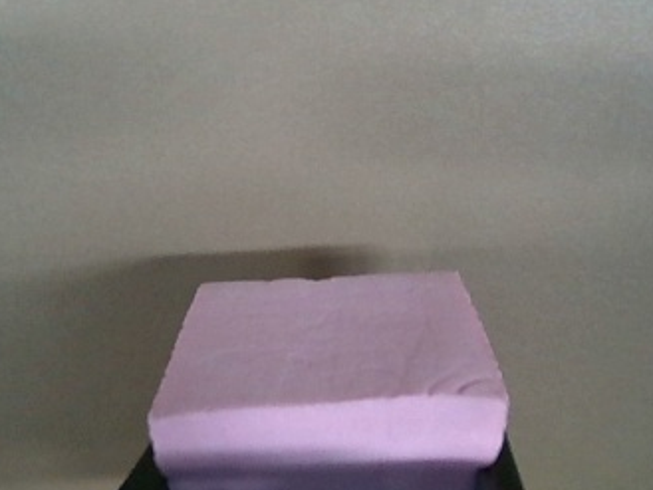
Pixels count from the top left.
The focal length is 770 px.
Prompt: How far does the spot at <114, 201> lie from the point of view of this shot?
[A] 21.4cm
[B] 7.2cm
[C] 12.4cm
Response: A

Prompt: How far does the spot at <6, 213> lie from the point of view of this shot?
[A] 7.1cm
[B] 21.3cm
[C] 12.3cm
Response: B

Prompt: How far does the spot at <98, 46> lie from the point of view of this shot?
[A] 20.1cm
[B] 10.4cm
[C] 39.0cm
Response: A

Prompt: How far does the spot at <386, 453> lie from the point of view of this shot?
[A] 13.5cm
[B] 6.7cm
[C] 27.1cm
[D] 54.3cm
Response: A

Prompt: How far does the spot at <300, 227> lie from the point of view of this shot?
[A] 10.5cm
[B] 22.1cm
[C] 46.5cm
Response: B

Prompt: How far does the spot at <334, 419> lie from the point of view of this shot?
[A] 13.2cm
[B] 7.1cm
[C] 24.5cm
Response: A

